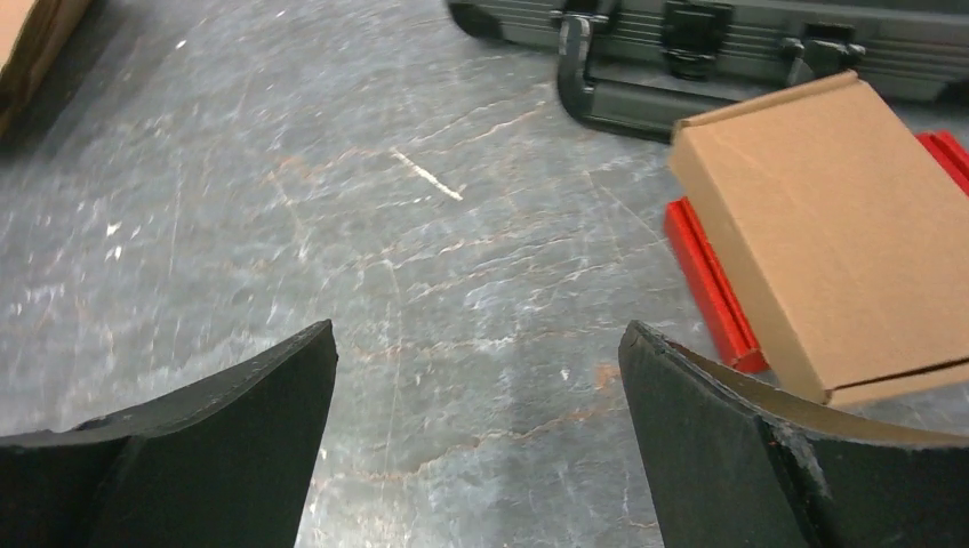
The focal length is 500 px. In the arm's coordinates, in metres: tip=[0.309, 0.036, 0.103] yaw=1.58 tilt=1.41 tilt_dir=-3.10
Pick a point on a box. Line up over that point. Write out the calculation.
Box: at (829, 204)
Spot straight below the gripper: (516, 411)
Gap right in the image ≈ 0.132 m
Gap up in the image ≈ 0.060 m
Image right, in the arm's axes = (cos(yaw), sin(yaw)) = (cos(1.58), sin(1.58)) = (-0.009, 1.000)
Image up, in the arm's axes = (-sin(yaw), cos(yaw)) = (-1.000, -0.009)
Move = gap right × image right + gap up × image up = 0.132 × (-0.009, 1.000) + 0.060 × (-1.000, -0.009) = (-0.061, 0.131) m
Goal = tip + move = (0.309, 0.036) + (-0.061, 0.131) = (0.248, 0.167) m
Distance to move = √((-0.061)² + 0.131²) = 0.145 m
Lined up before the move (within 0.02 m)? 0.145 ≥ 0.02, so no
